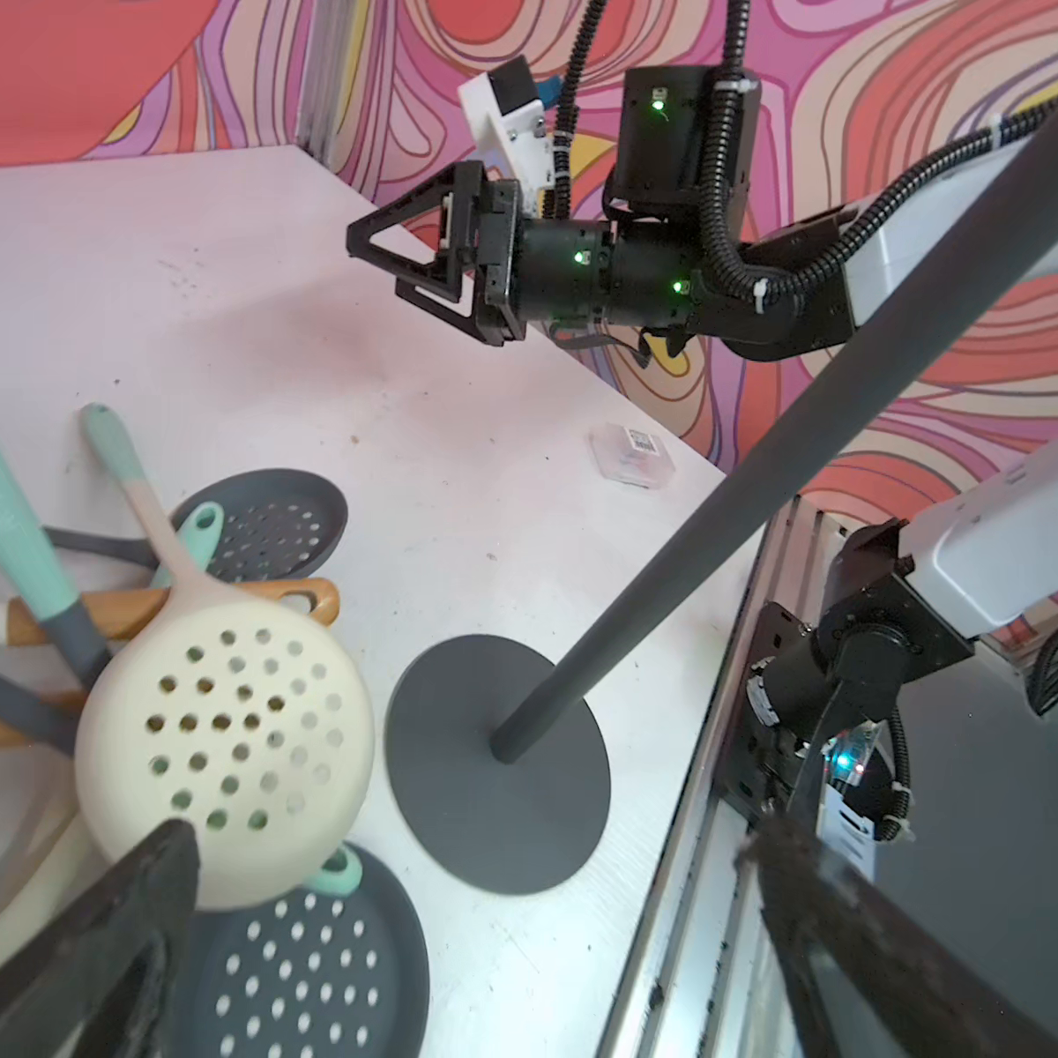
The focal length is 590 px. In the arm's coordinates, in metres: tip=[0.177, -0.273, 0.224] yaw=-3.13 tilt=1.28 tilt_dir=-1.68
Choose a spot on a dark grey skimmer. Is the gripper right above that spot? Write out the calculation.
Dark grey skimmer: pixel (303, 972)
Spot straight below the gripper: (275, 1036)
Offset right in the image ~ 0.007 m
Offset up in the image ~ 0.020 m
Image right, in the arm's axes = (cos(yaw), sin(yaw)) = (cos(-3.13), sin(-3.13)) = (-1.000, -0.012)
Image up, in the arm's axes = (-sin(yaw), cos(yaw)) = (0.012, -1.000)
Move = offset right * image right + offset up * image up = 0.007 * (-1.000, -0.012) + 0.020 * (0.012, -1.000) = (-0.007, -0.020) m
New position = tip + move = (0.177, -0.273) + (-0.007, -0.020) = (0.170, -0.293) m
Length of the move = sqrt((-0.007)**2 + (-0.020)**2) = 0.021 m
Lined up (within 0.02 m)? 0.021 >= 0.02, so no
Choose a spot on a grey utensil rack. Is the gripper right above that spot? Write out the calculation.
Grey utensil rack: pixel (726, 512)
Spot straight below the gripper: (275, 1036)
Offset right in the image ~ 0.088 m
Offset up in the image ~ 0.107 m
Image right, in the arm's axes = (cos(yaw), sin(yaw)) = (cos(-3.13), sin(-3.13)) = (-1.000, -0.012)
Image up, in the arm's axes = (-sin(yaw), cos(yaw)) = (0.012, -1.000)
Move = offset right * image right + offset up * image up = 0.088 * (-1.000, -0.012) + 0.107 * (0.012, -1.000) = (-0.087, -0.108) m
New position = tip + move = (0.177, -0.273) + (-0.087, -0.108) = (0.090, -0.381) m
Length of the move = sqrt((-0.087)**2 + (-0.108)**2) = 0.139 m
Lined up (within 0.02 m)? 0.139 >= 0.02, so no
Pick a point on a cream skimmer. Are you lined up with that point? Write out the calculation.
Cream skimmer: pixel (230, 723)
Spot straight below the gripper: (275, 1036)
Offset right in the image ~ -0.046 m
Offset up in the image ~ 0.069 m
Image right, in the arm's axes = (cos(yaw), sin(yaw)) = (cos(-3.13), sin(-3.13)) = (-1.000, -0.012)
Image up, in the arm's axes = (-sin(yaw), cos(yaw)) = (0.012, -1.000)
Move = offset right * image right + offset up * image up = -0.046 * (-1.000, -0.012) + 0.069 * (0.012, -1.000) = (0.047, -0.068) m
New position = tip + move = (0.177, -0.273) + (0.047, -0.068) = (0.224, -0.341) m
Length of the move = sqrt(0.047**2 + (-0.068)**2) = 0.083 m
Lined up (within 0.02 m)? 0.083 >= 0.02, so no
